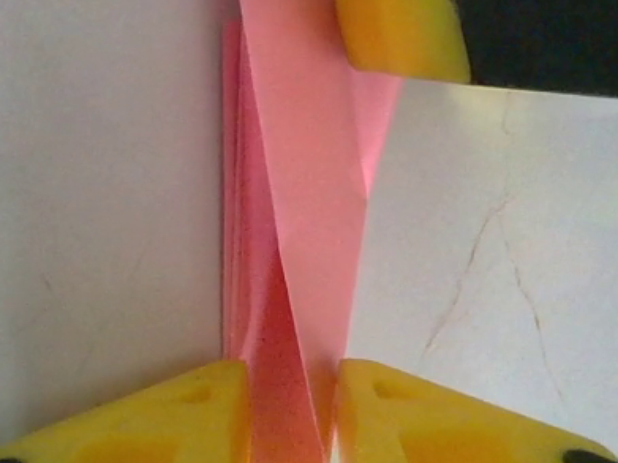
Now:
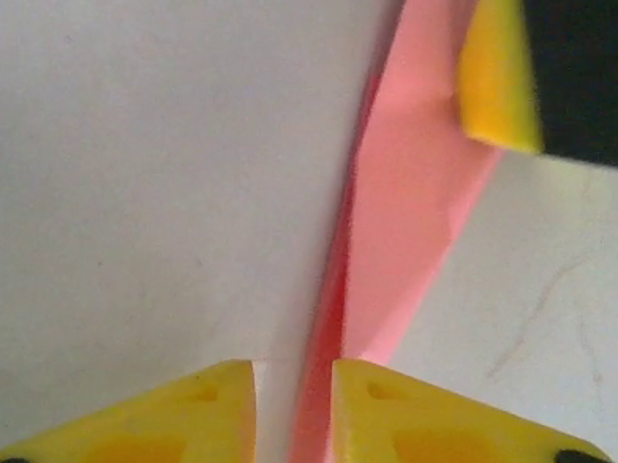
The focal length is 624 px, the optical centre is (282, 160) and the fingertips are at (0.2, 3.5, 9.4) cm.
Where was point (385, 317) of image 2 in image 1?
[332, 301]
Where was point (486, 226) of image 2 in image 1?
[404, 177]
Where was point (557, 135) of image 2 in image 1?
[482, 58]
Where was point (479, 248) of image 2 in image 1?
[401, 203]
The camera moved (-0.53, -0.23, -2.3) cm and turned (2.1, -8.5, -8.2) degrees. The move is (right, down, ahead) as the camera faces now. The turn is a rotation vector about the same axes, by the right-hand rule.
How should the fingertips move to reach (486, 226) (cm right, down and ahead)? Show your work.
Match in image 1: (404, 177)
Lens distortion: small
With the camera's turn undone = (404, 177) rotated by (-2.1, 8.5, 8.2) degrees = (498, 226)
Parallax in x = 498 - 486 = 12 px
Pixels from centre = 498 - 282 = 216 px
Depth = (focal length · move right - pixels from centre · move ahead) / parallax = (624 · (-0.53) - 216 · (-2.3)) / 12 = (-330.72 - (-496.8)) / 12 = 166.08 / 12 = 13.8 cm
Right of the camera = (x - centre x) · depth / focal length = (486 - 282) · 13.8 / 624 = 4.5 cm
Down from the camera = (y - centre y) · depth / focal length = (226 - 160) · 13.8 / 624 = 1.5 cm
Offset = (right, down, depth) - fingertips = (4.5, 1.5, 13.8) - (0.2, 3.5, 9.4) = (4.3, -2.0, 4.4) cm
If I closed now, would that point be between the fingertips? no
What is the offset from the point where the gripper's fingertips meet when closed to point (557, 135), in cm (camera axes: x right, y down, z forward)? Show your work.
Match in image 1: (482, 58)
Lens distortion: small
With the camera's turn undone = (482, 58) rotated by (-2.1, 8.5, 8.2) degrees = (600, 114)
Parallax in x = 600 - 557 = 43 px
Pixels from centre = 600 - 282 = 318 px
Depth = (focal length · move right - pixels from centre · move ahead) / parallax = (624 · (-0.53) - 318 · (-2.3)) / 43 = (-330.72 - (-731.4)) / 43 = 400.68 / 43 = 9.3 cm
Right of the camera = (x - centre x) · depth / focal length = (557 - 282) · 9.3 / 624 = 4.1 cm
Down from the camera = (y - centre y) · depth / focal length = (135 - 160) · 9.3 / 624 = -0.4 cm
Offset = (right, down, depth) - fingertips = (4.1, -0.4, 9.3) - (0.2, 3.5, 9.4) = (3.9, -3.9, -0.1) cm
If I closed now, would that point be between the fingertips? no
